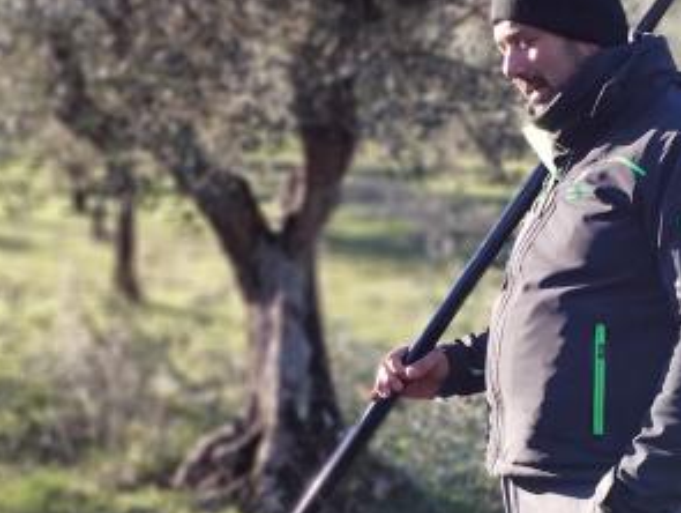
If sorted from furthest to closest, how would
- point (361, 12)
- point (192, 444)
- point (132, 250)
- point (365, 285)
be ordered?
point (365, 285) → point (132, 250) → point (192, 444) → point (361, 12)

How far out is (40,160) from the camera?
29.6 feet

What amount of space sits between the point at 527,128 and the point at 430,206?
473 cm

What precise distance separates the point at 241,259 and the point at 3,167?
7.37ft

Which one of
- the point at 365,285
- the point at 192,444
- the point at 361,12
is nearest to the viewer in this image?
the point at 361,12

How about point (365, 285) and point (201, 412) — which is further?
point (365, 285)

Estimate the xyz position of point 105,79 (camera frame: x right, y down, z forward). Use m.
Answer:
(-1.43, -1.08, 7.56)

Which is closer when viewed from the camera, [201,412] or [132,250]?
[201,412]

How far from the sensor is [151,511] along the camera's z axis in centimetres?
803

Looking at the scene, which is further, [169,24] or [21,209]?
[21,209]

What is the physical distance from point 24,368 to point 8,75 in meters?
4.10

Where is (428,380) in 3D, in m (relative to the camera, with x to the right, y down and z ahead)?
(0.29, 0.41, 4.03)

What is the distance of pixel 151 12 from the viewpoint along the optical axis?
7402 millimetres

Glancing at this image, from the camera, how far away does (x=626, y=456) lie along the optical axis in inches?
119

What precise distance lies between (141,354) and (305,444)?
2.44 meters

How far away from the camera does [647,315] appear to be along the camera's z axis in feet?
10.4

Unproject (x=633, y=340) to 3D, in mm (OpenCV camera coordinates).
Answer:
(770, 222, 3177)

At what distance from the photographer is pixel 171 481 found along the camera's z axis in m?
8.47

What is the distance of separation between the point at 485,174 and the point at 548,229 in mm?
4167

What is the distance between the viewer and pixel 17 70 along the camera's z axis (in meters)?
8.14

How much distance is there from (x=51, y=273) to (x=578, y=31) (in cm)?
1741

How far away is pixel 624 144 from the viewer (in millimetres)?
3180

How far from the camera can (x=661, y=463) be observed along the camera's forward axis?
2.91 m
